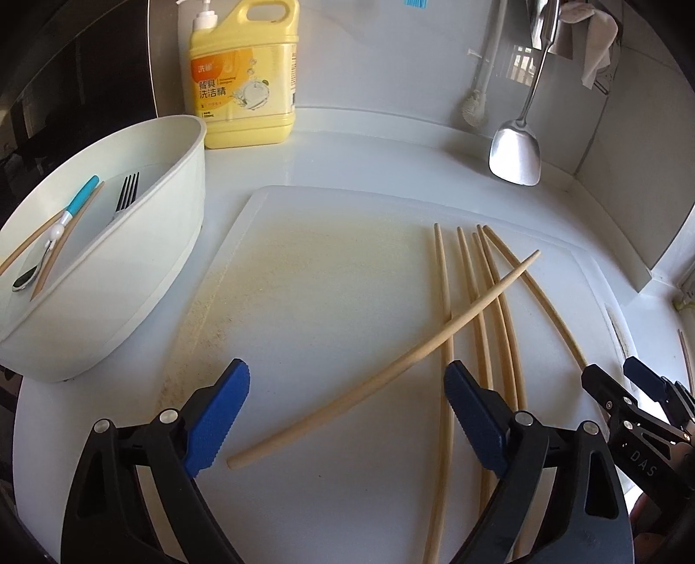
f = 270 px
Prompt: Between the spot at pixel (447, 482) and the spot at pixel (158, 335), what's the distance (centimetres)? No need to be exact.
Response: 17 centimetres.

Prompt: Which has the lower depth value, the spot at pixel (158, 335) or the spot at pixel (447, 482)?
Response: The spot at pixel (447, 482).

Prompt: Depth of the spot at pixel (357, 114) from the viewer (centimetres)? No need to be exact.
Response: 33 centimetres.

